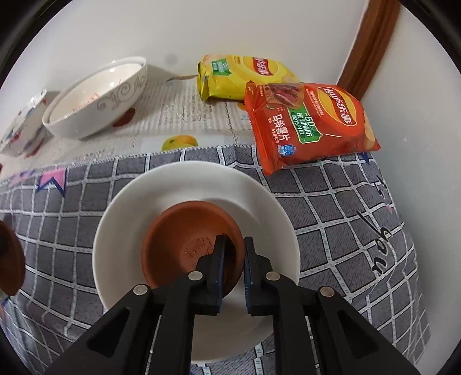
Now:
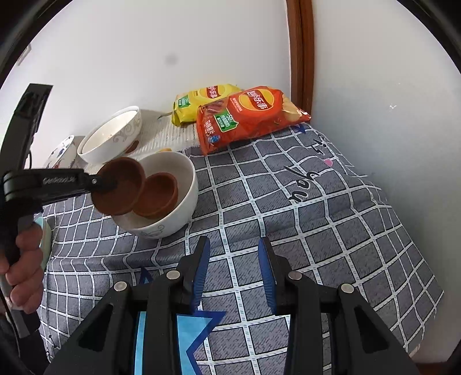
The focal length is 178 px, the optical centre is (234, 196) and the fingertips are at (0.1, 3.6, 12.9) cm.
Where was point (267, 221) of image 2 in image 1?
[358, 304]
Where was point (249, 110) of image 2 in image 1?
[333, 119]
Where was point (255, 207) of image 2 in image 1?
[340, 279]
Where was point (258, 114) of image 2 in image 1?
[343, 129]
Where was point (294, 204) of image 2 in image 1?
[377, 278]
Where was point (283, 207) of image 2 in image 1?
[369, 283]
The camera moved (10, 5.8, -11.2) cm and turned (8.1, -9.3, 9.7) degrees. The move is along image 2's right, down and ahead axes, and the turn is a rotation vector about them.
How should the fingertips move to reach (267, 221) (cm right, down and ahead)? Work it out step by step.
Match in image 1: (358, 304)
Lens distortion: too large to triangulate
Estimated depth ≈ 19.0 cm
Right of the camera = (x - centre x) × depth / focal length = (267 - 234) × 19.0 / 178 = 3.5 cm
Down from the camera = (y - centre y) × depth / focal length = (221 - 196) × 19.0 / 178 = 2.7 cm
Offset = (right, down, depth) - fingertips = (3.5, 2.7, 19.0) - (0.1, 3.6, 12.9) = (3.4, -0.9, 6.1) cm
Would closing now pinch that exact spot? no
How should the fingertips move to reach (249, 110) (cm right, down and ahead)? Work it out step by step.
Match in image 1: (333, 119)
Lens distortion: too large to triangulate
Estimated depth ≈ 27.4 cm
Right of the camera ≈ 2.6 cm
Down from the camera ≈ -14.5 cm
Offset = (right, down, depth) - fingertips = (2.6, -14.5, 27.4) - (0.1, 3.6, 12.9) = (2.5, -18.1, 14.5) cm
Would closing now pinch that exact spot? no
